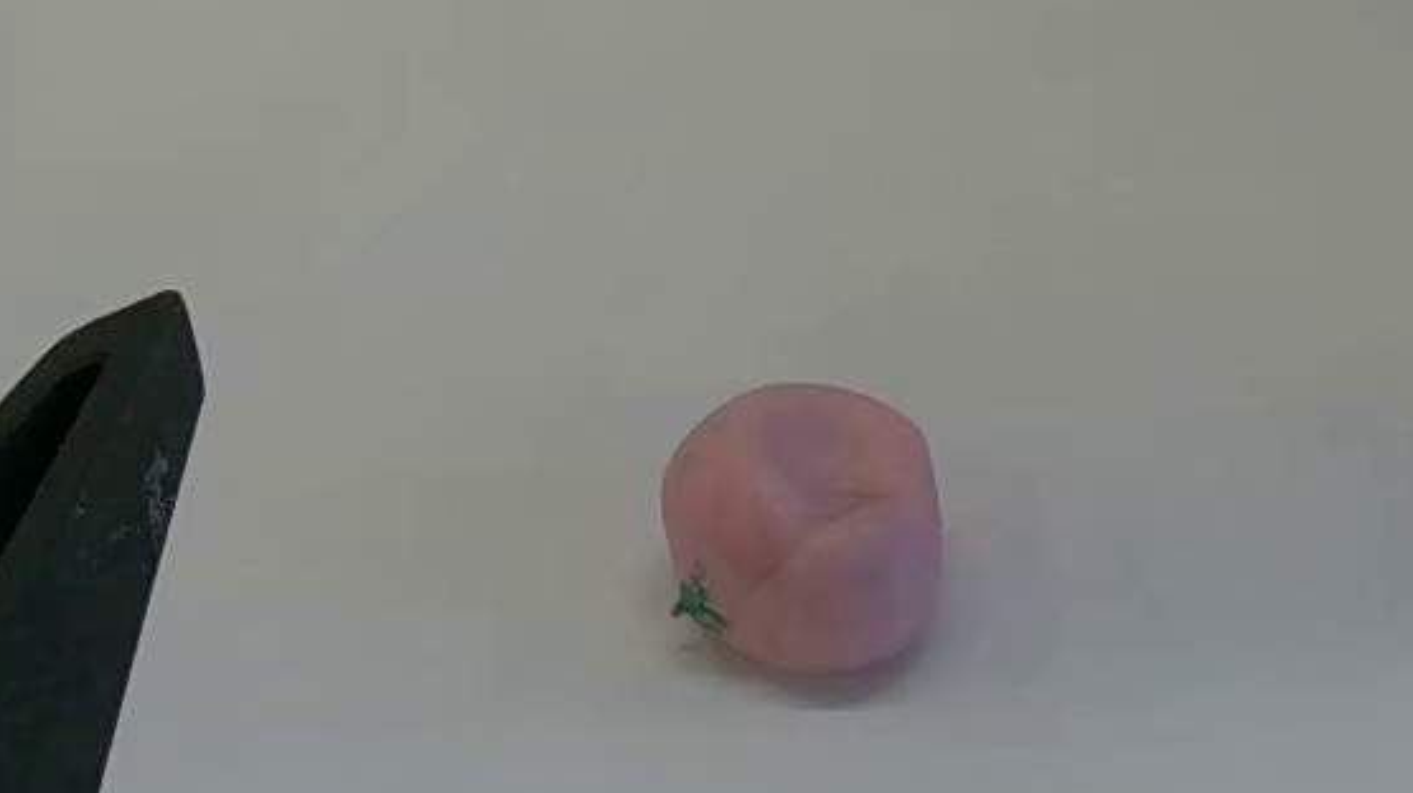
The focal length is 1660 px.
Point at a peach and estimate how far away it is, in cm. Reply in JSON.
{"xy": [796, 468], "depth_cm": 37.7}
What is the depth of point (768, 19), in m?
0.628
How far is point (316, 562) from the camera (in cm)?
42.8
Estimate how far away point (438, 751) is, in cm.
38.3
